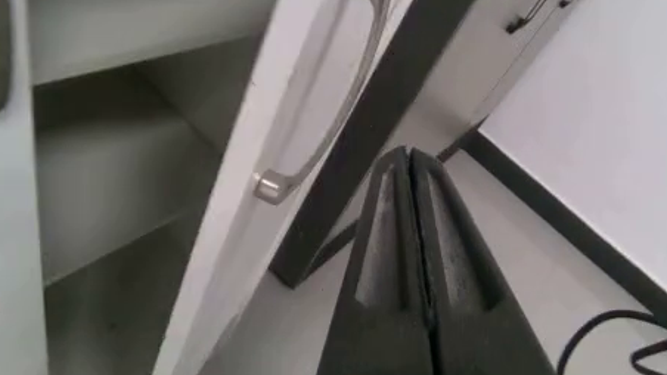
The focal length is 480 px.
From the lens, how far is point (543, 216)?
104.8 cm

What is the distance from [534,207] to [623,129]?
0.26 meters

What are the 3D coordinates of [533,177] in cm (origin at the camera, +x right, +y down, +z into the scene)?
(43.9, -2.1, 102.4)

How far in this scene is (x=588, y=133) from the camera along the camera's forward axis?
0.90 meters

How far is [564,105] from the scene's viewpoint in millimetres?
906

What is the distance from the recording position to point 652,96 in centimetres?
80.8

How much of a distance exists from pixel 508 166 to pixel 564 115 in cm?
17.8

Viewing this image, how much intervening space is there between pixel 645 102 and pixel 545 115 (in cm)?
18.1

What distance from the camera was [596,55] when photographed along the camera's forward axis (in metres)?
0.83

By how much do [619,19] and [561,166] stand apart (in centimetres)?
30.4

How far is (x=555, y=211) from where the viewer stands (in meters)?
1.03

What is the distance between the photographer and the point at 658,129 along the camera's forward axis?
825 millimetres

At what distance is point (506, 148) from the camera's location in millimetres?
1045

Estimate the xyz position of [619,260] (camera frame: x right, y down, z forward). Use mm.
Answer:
(618, 158, 992)

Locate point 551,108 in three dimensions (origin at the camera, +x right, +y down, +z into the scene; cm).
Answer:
(43.4, -15.8, 92.5)

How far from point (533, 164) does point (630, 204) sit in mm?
205

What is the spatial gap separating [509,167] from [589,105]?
0.23m

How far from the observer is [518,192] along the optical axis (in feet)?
3.48
